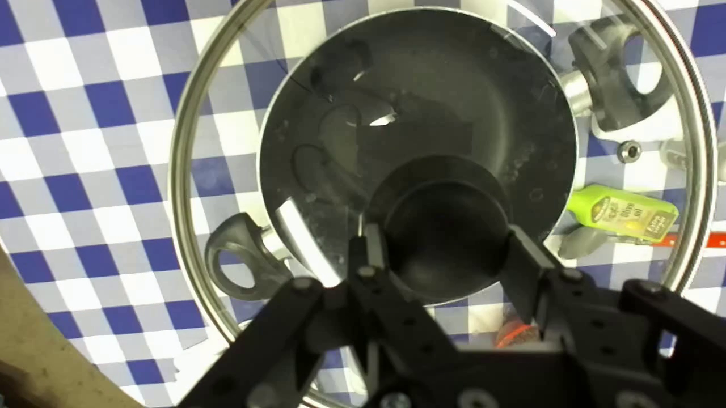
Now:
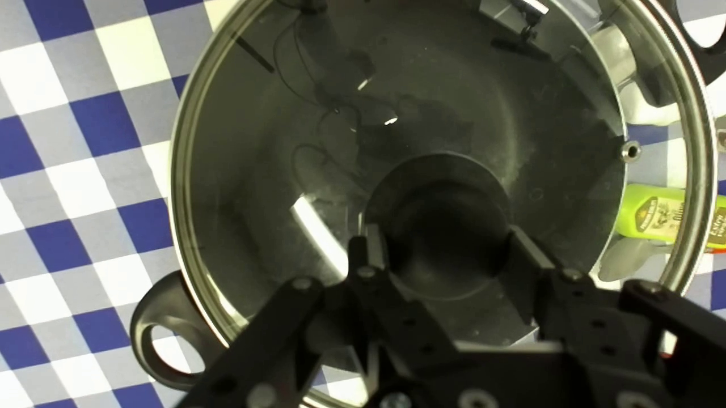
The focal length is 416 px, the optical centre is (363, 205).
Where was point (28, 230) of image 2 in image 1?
[117, 170]
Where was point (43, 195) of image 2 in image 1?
[132, 144]
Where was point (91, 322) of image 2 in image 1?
[156, 247]
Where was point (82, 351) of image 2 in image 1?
[145, 269]
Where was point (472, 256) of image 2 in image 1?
moved
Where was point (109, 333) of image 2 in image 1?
[167, 257]
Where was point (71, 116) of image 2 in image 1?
[163, 85]
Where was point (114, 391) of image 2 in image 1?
[166, 303]
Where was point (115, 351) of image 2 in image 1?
[171, 272]
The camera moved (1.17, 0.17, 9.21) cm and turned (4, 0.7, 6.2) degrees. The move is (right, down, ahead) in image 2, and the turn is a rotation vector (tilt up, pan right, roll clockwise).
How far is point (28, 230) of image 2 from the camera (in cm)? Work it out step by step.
In image 1: (117, 170)
Lens distortion: small
Without the rotation = (117, 170) rotated by (-4, -0.7, -6.2) degrees = (110, 226)
Parallax in x = 110 - 28 = 82 px
Pixels from centre = 110 - 363 = -253 px
Depth = (focal length × move right - pixels from centre × move ahead) / parallax = (416 × 1.17 - (-253) × 9.21) / 82 = (486.72 - (-2330.13)) / 82 = 2816.85 / 82 = 34.4 cm
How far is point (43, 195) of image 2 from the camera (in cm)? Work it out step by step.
In image 1: (132, 144)
Lens distortion: small
Without the rotation = (132, 144) rotated by (-4, -0.7, -6.2) degrees = (123, 199)
Parallax in x = 123 - 43 = 80 px
Pixels from centre = 123 - 363 = -240 px
Depth = (focal length × move right - pixels from centre × move ahead) / parallax = (416 × 1.17 - (-240) × 9.21) / 80 = (486.72 - (-2210.4)) / 80 = 2697.12 / 80 = 33.7 cm
